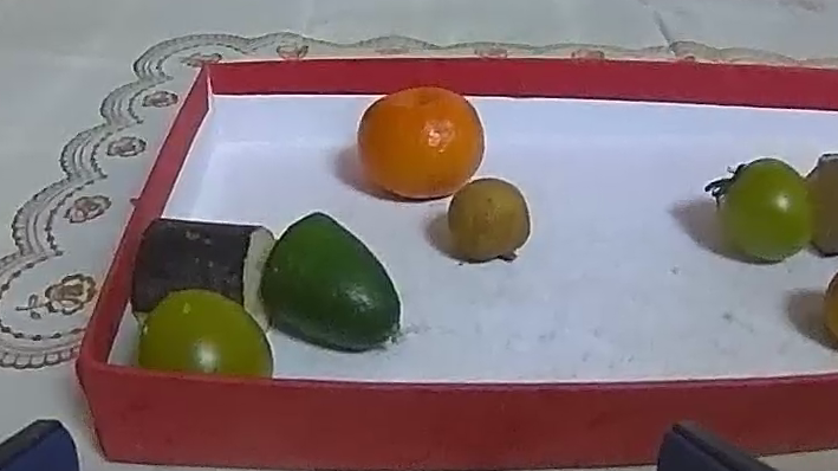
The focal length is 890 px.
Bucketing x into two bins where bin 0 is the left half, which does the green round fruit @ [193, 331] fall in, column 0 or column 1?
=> column 0
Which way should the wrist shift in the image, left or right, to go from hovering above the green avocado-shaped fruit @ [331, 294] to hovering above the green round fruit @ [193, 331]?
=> left
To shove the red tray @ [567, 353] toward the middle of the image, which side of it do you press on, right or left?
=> right
